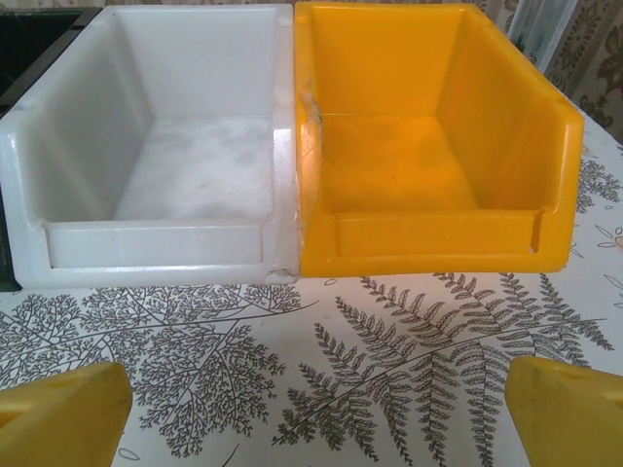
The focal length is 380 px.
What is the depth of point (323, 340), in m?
0.18
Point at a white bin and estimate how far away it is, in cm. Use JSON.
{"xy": [148, 165], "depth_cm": 25.9}
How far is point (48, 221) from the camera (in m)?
0.16
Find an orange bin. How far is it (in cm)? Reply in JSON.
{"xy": [440, 150], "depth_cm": 26.9}
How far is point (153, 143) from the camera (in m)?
0.28
